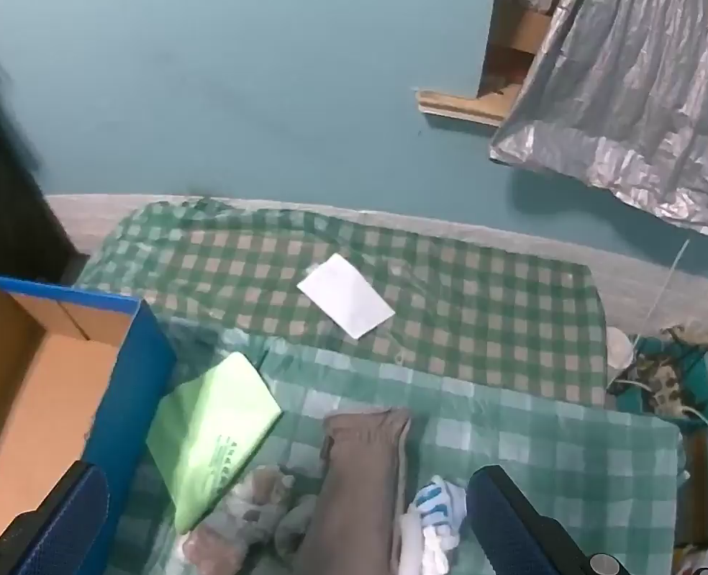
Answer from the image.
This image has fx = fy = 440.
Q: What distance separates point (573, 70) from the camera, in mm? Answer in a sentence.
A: Point (573, 70) sits 597 mm from the camera.
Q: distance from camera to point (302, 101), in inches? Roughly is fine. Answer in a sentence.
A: The depth of point (302, 101) is 31 in.
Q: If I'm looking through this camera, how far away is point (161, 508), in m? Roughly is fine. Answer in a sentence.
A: Point (161, 508) is at a depth of 0.36 m.
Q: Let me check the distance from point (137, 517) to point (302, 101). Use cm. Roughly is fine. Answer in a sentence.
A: The real-world distance between point (137, 517) and point (302, 101) is approximately 74 cm.
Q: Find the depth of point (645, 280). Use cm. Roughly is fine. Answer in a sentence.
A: The depth of point (645, 280) is 100 cm.
